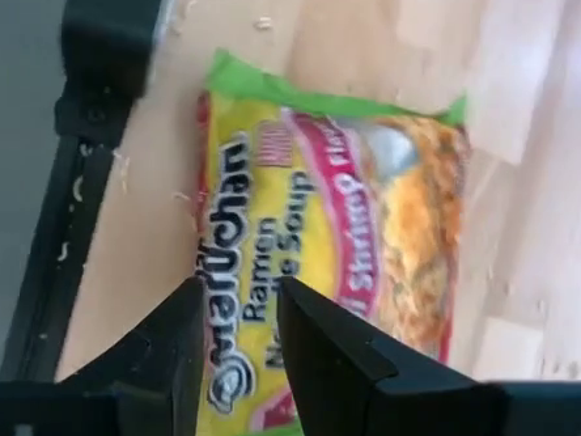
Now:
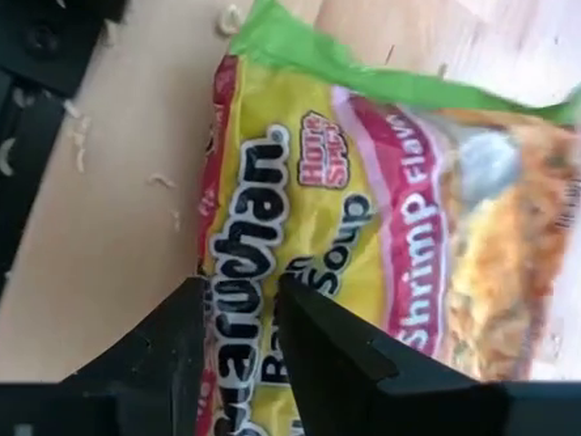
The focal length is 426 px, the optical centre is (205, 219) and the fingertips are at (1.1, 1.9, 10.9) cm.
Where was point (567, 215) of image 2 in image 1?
[458, 187]
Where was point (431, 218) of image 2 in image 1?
[359, 190]
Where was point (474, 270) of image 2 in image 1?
[399, 230]
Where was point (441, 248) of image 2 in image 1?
[370, 212]
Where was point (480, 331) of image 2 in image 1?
[412, 277]
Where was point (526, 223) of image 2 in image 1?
[431, 194]
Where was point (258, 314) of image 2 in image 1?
[237, 272]
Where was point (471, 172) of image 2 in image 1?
[382, 158]
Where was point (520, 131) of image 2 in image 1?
[414, 129]
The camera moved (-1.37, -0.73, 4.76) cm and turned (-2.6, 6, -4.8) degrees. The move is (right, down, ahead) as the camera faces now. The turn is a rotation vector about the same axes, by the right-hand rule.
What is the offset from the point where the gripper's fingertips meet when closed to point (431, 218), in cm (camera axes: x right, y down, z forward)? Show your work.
Match in image 1: (359, 190)
Lens distortion: small
Without the rotation = (359, 190) rotated by (2.6, -6, 4.8) degrees = (313, 183)
Parallax in x = 313 − 431 = -118 px
Pixels from centre = 313 − 205 = 108 px
Depth = (focal length × move right − pixels from centre × move ahead) ÷ parallax = (426 × (-1.37) − 108 × 4.76) ÷ (-118) = (-583.62 − 514.08) ÷ (-118) = -1097.7 ÷ (-118) = 9.3 cm
Right of the camera = (x − centre x) × depth ÷ focal length = (431 − 205) × 9.3 ÷ 426 = 4.9 cm
Down from the camera = (y − centre y) × depth ÷ focal length = (218 − 219) × 9.3 ÷ 426 = 0.0 cm
Offset = (right, down, depth) − fingertips = (4.9, 0.0, 9.3) − (1.1, 1.9, 10.9) = (3.8, -1.9, -1.6) cm
Would closing now pinch that exact spot? no
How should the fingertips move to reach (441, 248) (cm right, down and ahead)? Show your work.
Match in image 1: (370, 212)
Lens distortion: small
Without the rotation = (370, 212) rotated by (2.6, -6, 4.8) degrees = (322, 205)
Parallax in x = 322 − 441 = -119 px
Pixels from centre = 322 − 205 = 117 px
Depth = (focal length × move right − pixels from centre × move ahead) ÷ parallax = (426 × (-1.37) − 117 × 4.76) ÷ (-119) = (-583.62 − 556.92) ÷ (-119) = -1140.54 ÷ (-119) = 9.6 cm
Right of the camera = (x − centre x) × depth ÷ focal length = (441 − 205) × 9.6 ÷ 426 = 5.3 cm
Down from the camera = (y − centre y) × depth ÷ focal length = (248 − 219) × 9.6 ÷ 426 = 0.7 cm
Offset = (right, down, depth) − fingertips = (5.3, 0.7, 9.6) − (1.1, 1.9, 10.9) = (4.2, -1.2, -1.3) cm
Would closing now pinch that exact spot? maybe
